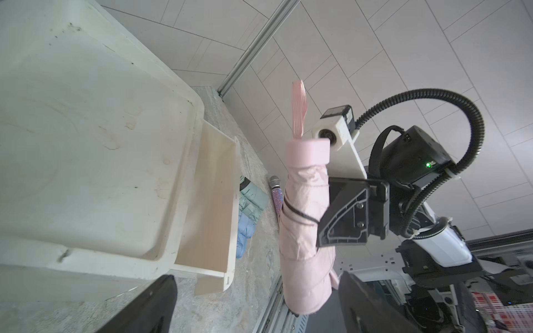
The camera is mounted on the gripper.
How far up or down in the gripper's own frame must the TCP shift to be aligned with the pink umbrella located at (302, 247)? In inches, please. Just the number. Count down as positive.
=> +1.7
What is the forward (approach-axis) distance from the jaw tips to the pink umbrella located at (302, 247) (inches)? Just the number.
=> 2.4
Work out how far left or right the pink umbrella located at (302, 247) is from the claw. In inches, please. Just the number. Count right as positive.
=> +1.6
